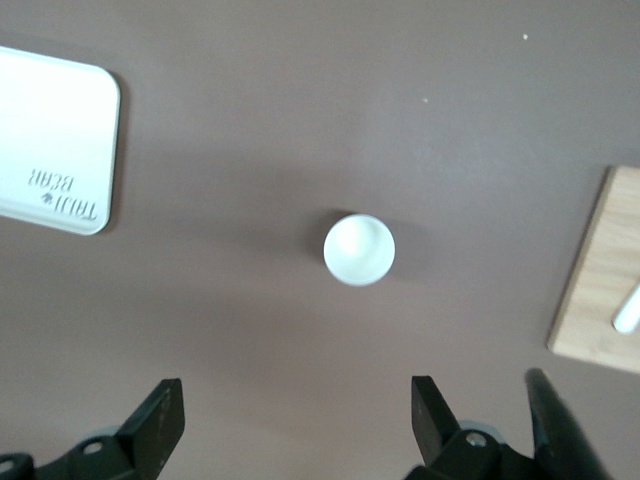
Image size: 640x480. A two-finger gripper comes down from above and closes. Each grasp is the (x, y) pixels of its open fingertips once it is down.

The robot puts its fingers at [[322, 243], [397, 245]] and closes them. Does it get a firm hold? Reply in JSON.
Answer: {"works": true}

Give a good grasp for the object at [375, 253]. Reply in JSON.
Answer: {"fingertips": [[321, 242], [397, 247]]}

